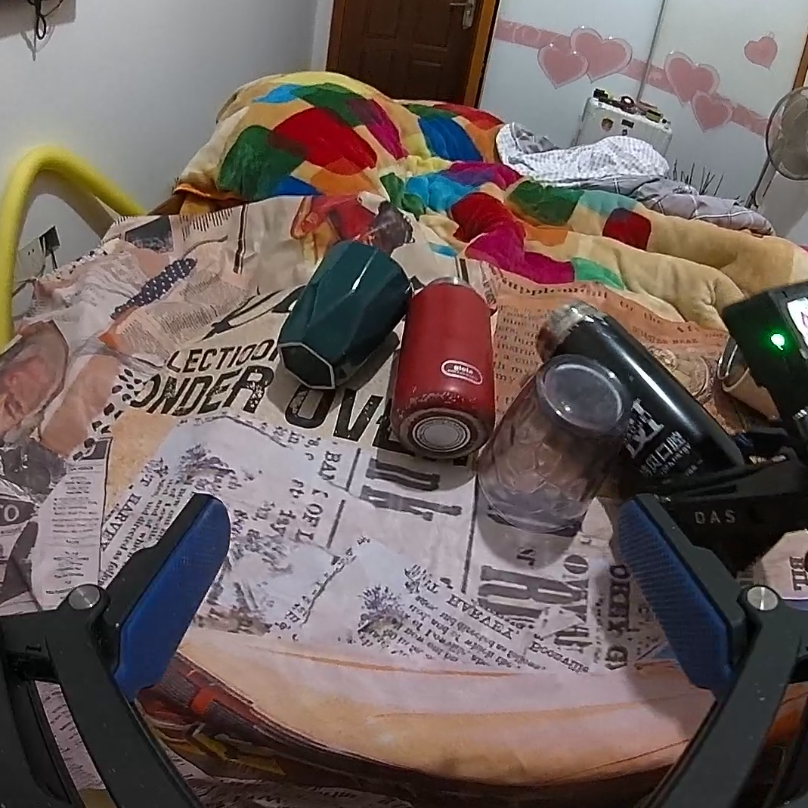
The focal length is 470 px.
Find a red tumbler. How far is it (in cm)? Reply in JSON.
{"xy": [445, 362], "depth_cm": 25.9}
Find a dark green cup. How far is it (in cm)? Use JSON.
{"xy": [357, 294], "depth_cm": 29.2}
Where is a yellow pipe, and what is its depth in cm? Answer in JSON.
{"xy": [59, 161], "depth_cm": 84.0}
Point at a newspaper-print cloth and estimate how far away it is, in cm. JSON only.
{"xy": [386, 652], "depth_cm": 19.5}
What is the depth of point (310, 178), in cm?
61.1
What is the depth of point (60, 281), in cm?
44.2
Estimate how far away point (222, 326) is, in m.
0.392
